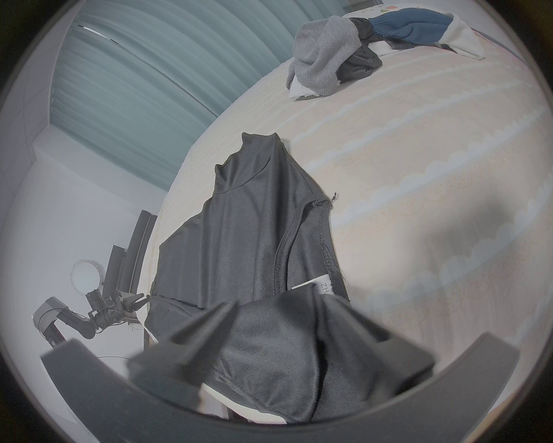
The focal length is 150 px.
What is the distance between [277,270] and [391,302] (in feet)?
0.329

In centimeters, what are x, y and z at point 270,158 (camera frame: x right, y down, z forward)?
(-0.9, -9.0, 20.3)

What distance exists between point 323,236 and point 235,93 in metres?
1.606

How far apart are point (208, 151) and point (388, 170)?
0.664 meters

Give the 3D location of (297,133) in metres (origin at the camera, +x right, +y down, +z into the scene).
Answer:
(0.034, -0.145, 0.224)

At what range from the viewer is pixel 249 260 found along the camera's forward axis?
176 mm

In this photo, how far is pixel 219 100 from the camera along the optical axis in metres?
1.139

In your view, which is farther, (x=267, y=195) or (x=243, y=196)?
(x=243, y=196)

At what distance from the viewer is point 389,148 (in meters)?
0.121

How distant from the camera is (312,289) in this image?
11.4 cm

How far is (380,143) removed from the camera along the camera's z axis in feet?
0.425

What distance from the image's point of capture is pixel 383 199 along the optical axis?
112 mm

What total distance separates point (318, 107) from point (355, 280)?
277 millimetres

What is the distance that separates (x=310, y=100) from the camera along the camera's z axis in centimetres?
24.5

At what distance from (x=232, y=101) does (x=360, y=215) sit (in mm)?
1635

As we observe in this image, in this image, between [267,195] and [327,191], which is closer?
[327,191]

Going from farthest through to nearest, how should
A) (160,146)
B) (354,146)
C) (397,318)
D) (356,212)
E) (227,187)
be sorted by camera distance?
(160,146) > (227,187) > (354,146) > (356,212) > (397,318)

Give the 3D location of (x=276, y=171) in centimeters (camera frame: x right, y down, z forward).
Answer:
(-0.1, -6.5, 18.6)

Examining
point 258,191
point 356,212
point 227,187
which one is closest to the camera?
point 356,212

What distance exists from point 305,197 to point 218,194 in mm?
207

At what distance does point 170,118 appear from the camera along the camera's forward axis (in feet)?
3.969

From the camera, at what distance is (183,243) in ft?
1.110

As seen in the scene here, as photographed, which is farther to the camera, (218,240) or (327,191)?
(218,240)
